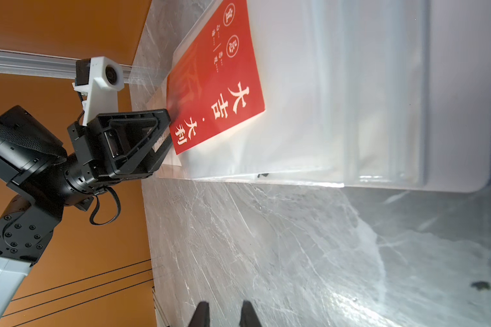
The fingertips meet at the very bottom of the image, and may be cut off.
The red card is the target. How far do I shift sideways and vertically to align?
(A) left by 1 cm, down by 8 cm
(B) left by 1 cm, up by 8 cm
B
In gripper-forward terms, how far away is the red card from the tips?
(A) 15 cm
(B) 65 cm
(C) 32 cm
A
